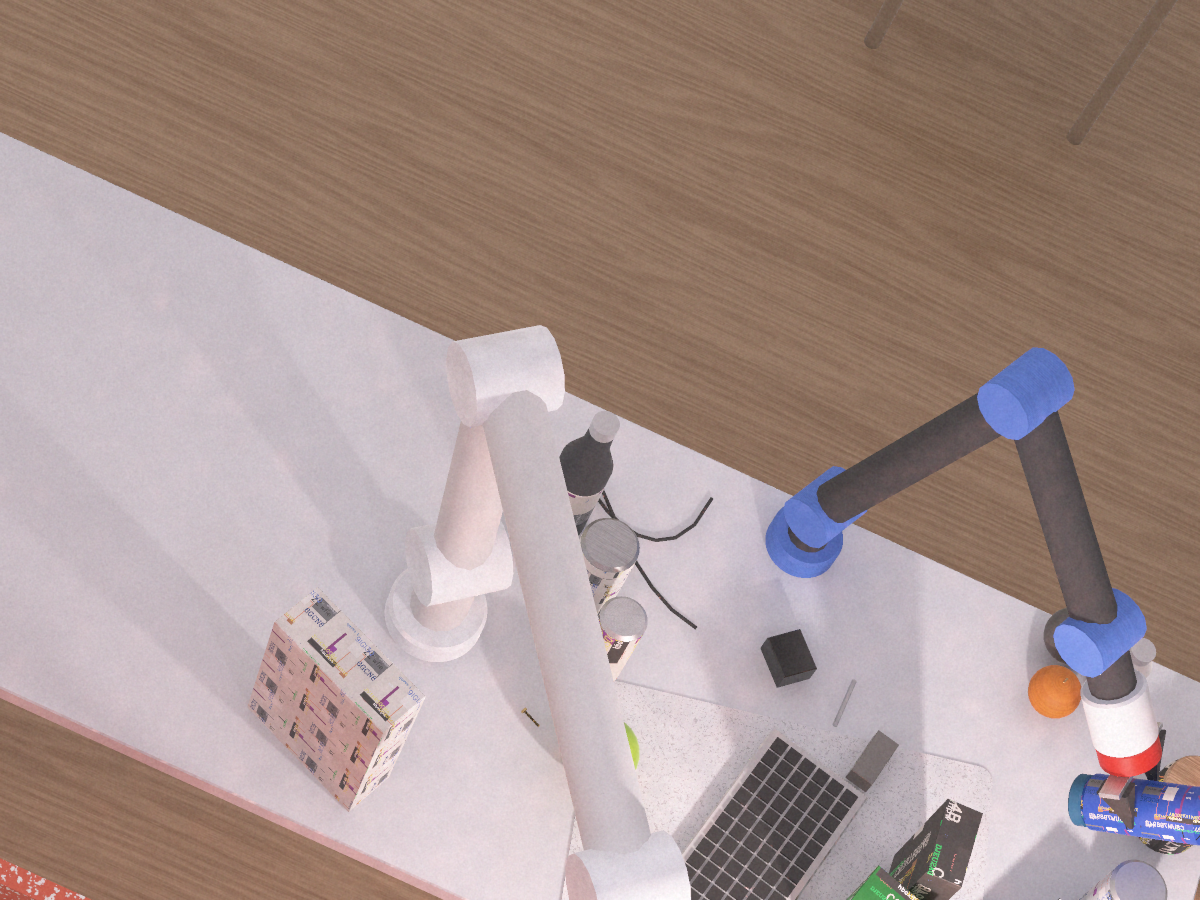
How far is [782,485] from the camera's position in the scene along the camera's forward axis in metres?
4.37

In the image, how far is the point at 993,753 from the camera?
10.589 ft

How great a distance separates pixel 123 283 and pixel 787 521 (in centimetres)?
80.4

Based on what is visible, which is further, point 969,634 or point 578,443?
point 969,634

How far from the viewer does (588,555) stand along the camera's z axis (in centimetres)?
308.8

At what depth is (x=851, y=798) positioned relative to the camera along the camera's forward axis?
3.14 metres

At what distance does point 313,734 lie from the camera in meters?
2.96

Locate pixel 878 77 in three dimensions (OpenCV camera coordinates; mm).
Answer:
(469, -627, 4787)

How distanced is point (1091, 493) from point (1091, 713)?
156.5 cm

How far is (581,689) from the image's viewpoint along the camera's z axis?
2.65m

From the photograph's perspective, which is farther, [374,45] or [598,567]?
[374,45]

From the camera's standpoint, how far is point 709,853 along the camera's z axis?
307.0 centimetres

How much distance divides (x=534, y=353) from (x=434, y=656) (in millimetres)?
505

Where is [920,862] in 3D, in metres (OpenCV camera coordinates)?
(0.337, 0.433, 2.986)

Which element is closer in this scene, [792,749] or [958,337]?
[792,749]

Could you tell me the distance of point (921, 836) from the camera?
9.960ft

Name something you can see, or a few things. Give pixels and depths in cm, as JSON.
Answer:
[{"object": "box", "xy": [334, 699], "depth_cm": 286.0}, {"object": "bottle", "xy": [589, 465], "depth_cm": 308.6}]

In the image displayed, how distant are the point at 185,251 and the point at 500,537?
1.892 ft
